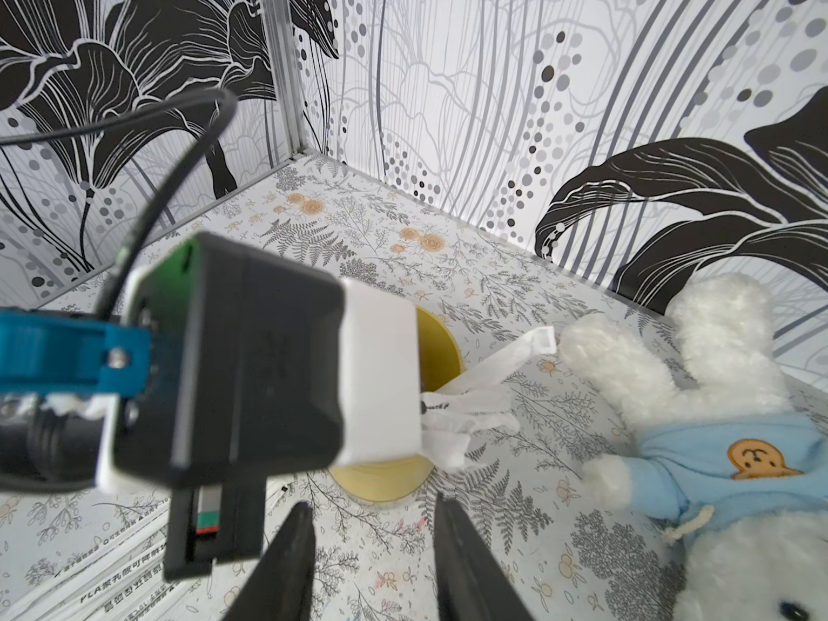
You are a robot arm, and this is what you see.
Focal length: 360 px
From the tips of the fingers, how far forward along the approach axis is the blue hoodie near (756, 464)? ~0.136 m
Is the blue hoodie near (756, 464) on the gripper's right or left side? Right
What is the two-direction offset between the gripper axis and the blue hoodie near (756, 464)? Right by 0.285 m / down by 0.129 m
